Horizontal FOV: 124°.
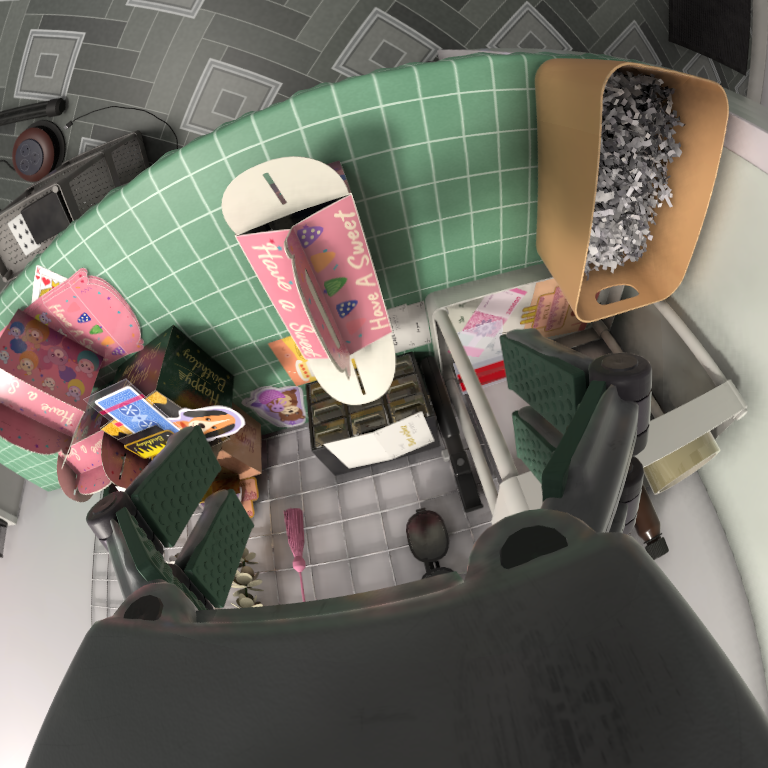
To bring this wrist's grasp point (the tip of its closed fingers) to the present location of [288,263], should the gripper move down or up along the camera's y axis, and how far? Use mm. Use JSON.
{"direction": "up", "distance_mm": 100}

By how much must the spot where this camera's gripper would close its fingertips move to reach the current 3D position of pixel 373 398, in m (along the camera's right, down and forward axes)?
(-0.001, -0.009, 0.192)

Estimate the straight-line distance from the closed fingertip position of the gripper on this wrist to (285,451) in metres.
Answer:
0.407

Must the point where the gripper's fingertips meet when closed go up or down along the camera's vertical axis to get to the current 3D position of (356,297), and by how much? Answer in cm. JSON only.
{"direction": "up", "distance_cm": 8.5}

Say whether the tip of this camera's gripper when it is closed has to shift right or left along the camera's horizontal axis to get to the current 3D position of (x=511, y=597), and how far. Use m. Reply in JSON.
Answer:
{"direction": "right", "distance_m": 0.020}

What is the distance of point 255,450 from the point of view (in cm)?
46.4

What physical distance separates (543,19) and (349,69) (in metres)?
0.581

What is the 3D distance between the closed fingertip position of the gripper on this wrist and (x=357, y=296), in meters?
0.155

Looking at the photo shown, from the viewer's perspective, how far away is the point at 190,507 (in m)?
0.099

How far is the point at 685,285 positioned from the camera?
288mm

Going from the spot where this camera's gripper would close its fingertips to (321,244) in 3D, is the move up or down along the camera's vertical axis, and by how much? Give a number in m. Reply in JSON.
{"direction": "up", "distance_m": 0.110}

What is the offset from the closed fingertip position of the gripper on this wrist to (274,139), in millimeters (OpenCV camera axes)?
(-76, -210, 92)

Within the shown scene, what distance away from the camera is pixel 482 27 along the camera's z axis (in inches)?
22.38

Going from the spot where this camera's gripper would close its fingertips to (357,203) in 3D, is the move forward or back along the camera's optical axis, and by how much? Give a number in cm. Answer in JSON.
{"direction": "forward", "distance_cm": 15.3}

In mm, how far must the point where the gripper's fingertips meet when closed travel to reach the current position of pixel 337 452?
286

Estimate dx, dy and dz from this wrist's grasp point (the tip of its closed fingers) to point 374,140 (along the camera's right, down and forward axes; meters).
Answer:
(0.000, -0.215, 0.110)

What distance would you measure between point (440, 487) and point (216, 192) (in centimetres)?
40.0

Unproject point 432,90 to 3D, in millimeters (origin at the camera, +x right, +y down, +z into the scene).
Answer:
(38, -228, 208)

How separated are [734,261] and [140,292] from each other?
58.5 cm

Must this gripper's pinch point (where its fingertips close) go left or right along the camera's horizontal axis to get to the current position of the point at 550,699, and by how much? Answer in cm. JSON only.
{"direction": "right", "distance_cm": 2.1}
